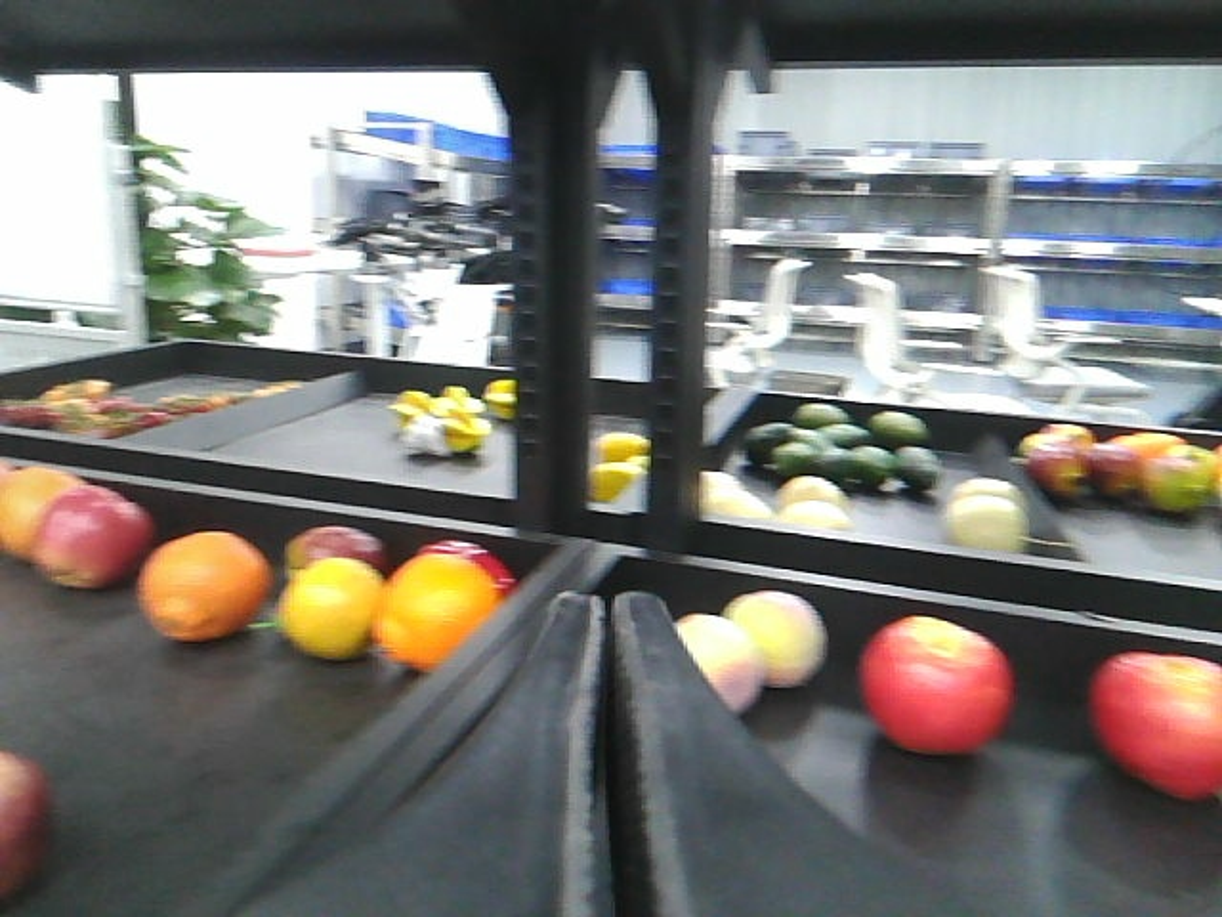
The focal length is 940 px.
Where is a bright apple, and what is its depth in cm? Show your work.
Pixel: (1156, 702)
Opposite edges: (1156, 654), (1156, 788)
Span in pixels = 788 - 654 = 134 px
True span ~ 8.7 cm
Distance = focal length * true span / span in pixels = 940 * 8.7 / 134 = 61.0 cm
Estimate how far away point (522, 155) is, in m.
0.829
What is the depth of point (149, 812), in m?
0.578
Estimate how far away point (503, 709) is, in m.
0.087
